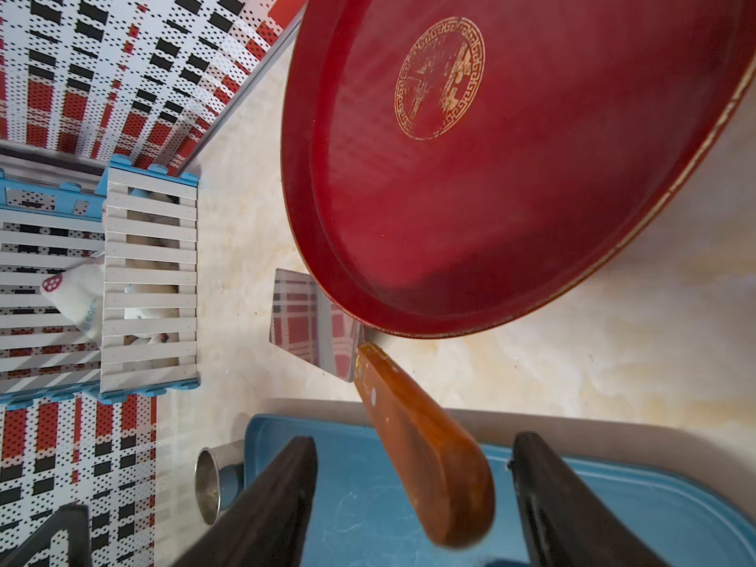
Horizontal and vertical move so the jaws point at the blue tray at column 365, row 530? Answer in a sentence. Aligning the claw with the blue tray in the gripper frame takes 3 centimeters left and 15 centimeters down.
Tool tip moves 3 centimeters along its heading. Still short of the blue tray afterwards? True or false? true
